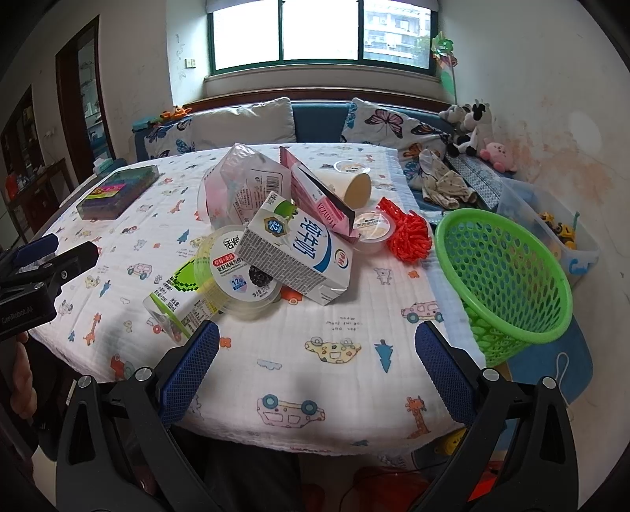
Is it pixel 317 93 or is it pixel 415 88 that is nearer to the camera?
pixel 317 93

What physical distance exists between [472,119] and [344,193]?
48.84 inches

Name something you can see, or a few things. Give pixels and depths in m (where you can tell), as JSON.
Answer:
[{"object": "crumpled plastic bag", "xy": [244, 185], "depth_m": 0.255}, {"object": "red mesh ball", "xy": [409, 234]}, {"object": "round yogurt cup", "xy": [242, 273], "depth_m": 0.222}, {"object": "pink wrapper", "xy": [318, 200], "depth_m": 0.241}, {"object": "paper cup", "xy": [352, 185], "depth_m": 0.325}, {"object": "green basket", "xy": [507, 284], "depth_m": 0.381}]

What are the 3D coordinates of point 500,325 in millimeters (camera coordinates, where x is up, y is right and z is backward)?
(-78, 201, -202)

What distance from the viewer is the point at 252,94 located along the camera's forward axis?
4.677 feet

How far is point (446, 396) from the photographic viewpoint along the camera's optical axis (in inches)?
2.86

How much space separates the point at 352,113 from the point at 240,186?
1173 millimetres

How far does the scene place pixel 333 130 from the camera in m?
1.24

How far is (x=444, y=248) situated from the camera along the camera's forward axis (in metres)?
0.29

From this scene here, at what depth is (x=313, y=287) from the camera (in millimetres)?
230

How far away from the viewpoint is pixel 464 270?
1.436 ft

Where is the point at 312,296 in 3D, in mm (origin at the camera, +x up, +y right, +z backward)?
(-42, -4, -240)

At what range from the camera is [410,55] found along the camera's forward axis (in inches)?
58.59

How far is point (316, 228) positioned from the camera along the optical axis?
0.24 meters

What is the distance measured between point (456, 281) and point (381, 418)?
0.18 metres

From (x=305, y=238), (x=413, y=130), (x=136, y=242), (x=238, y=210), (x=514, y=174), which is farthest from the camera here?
(x=413, y=130)

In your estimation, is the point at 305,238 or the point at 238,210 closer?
the point at 305,238

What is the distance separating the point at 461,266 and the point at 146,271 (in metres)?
0.56
